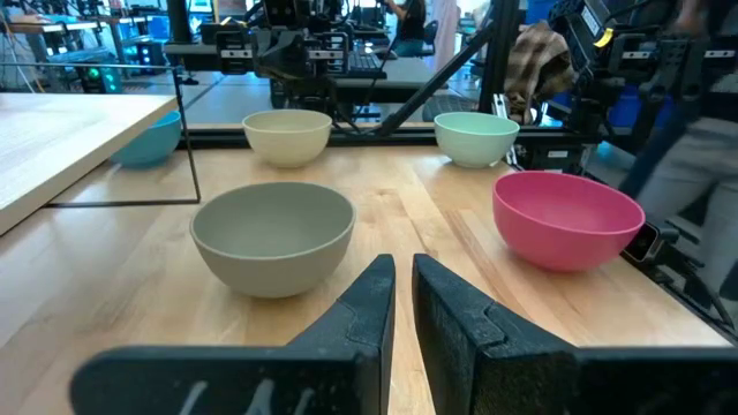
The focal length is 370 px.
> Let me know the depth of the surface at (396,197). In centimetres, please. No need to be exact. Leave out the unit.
56
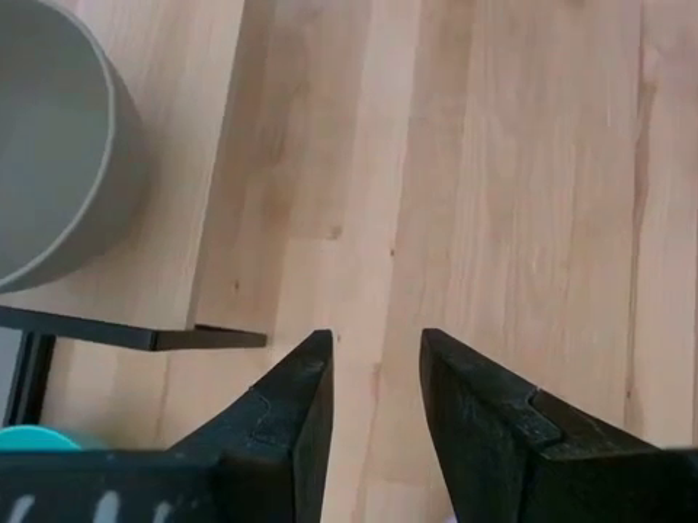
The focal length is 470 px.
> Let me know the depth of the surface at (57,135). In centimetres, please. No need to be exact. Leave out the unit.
27
